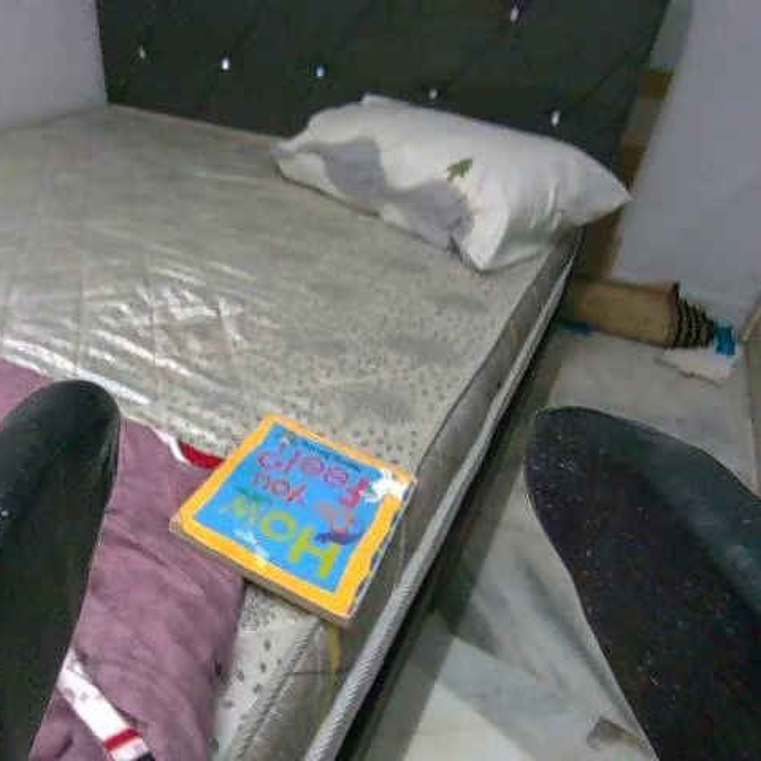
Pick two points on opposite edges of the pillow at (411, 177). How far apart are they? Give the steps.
Physical size ≈ 65.8 cm
Edge pixels: (277, 144), (588, 222)
Apparent size = √((588 - 277)² + (222 - 144)²) = 321 px
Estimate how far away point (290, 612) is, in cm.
51.2
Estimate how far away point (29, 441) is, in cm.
7.8
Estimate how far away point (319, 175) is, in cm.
134.6
